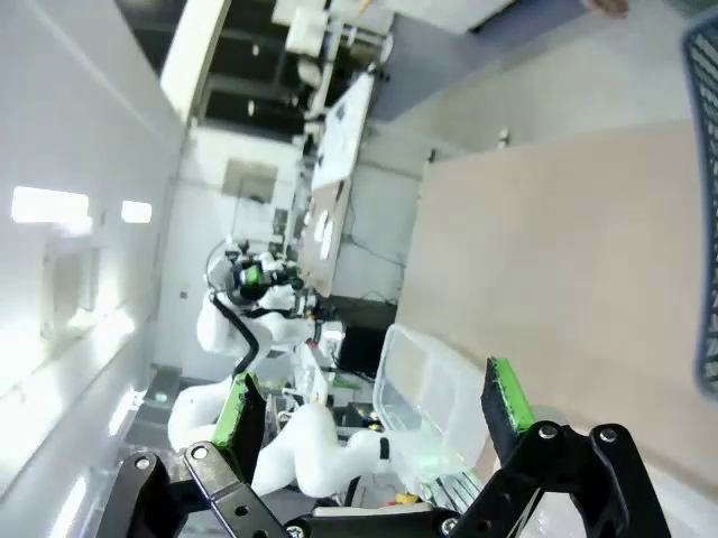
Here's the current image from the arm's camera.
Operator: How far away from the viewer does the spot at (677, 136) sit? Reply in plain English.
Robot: 0.36m, roughly.
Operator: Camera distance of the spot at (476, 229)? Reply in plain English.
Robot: I'd estimate 0.79m.
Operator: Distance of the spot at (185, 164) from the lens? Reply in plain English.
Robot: 3.69m or so.
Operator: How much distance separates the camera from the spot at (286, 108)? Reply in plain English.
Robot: Depth: 3.87m.
